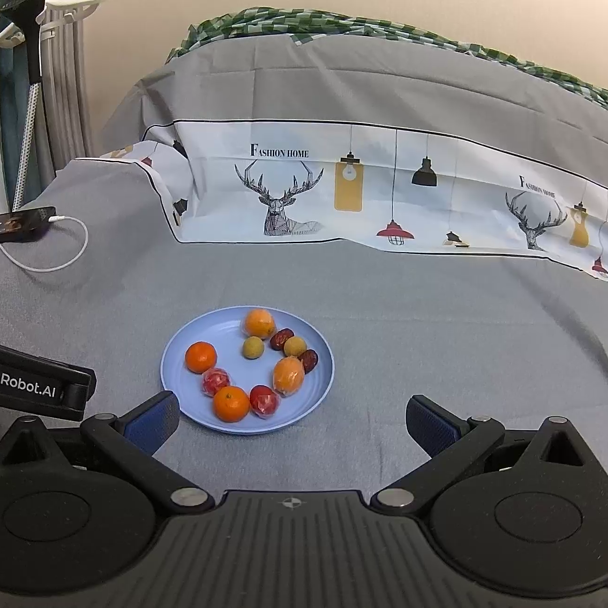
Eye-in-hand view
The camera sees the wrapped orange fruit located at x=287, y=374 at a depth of 15 inches.
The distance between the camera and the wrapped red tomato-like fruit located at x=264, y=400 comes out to 14 inches.
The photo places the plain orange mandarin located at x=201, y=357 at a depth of 15 inches.
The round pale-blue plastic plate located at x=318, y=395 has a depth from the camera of 14 inches.
